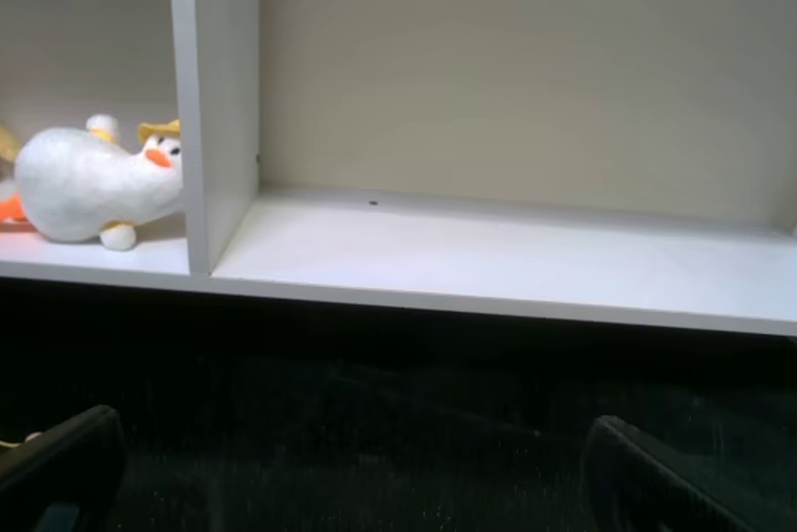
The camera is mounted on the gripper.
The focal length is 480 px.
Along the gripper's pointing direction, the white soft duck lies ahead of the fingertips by 24.3 cm.
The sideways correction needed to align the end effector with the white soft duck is 20.7 cm to the left.
